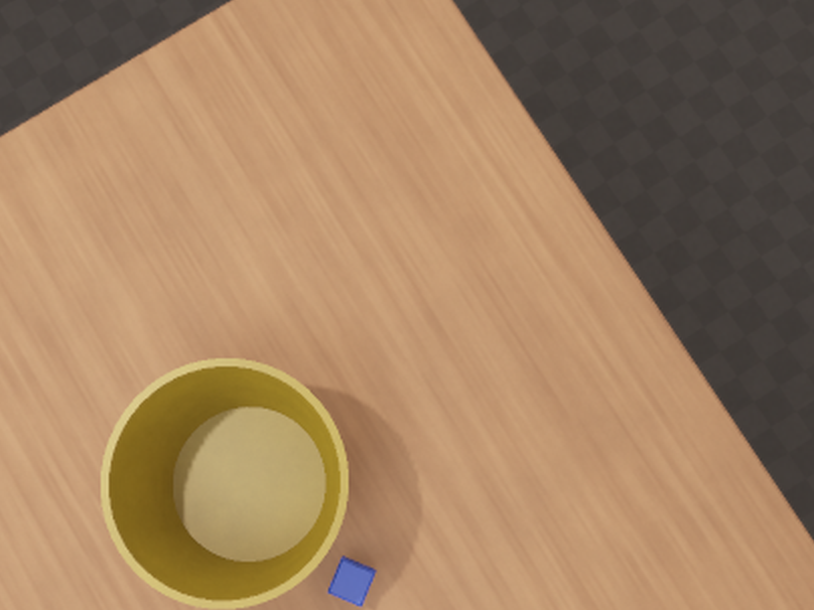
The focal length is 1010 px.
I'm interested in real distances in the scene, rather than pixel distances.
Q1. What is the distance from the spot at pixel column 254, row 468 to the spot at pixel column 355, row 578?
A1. 8 centimeters

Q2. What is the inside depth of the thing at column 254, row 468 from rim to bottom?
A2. 8 centimeters

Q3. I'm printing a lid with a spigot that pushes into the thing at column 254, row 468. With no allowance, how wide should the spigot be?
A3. 10 centimeters

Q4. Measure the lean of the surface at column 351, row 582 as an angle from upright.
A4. 90°

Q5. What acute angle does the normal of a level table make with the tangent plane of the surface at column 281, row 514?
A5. 90°

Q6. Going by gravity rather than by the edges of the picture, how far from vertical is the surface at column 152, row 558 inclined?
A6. 8°

